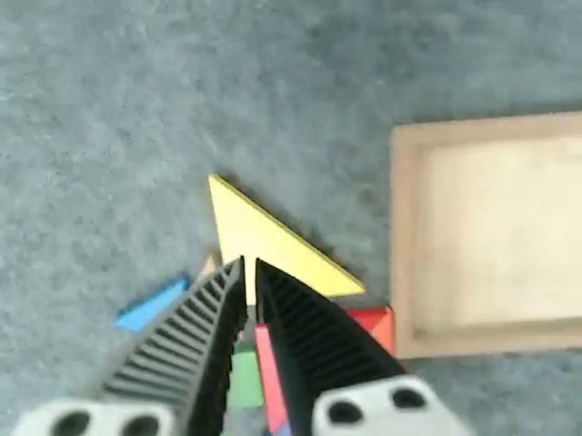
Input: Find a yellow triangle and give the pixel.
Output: <265, 238>
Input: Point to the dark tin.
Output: no dark tin visible
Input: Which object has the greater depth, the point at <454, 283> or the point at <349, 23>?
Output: the point at <454, 283>
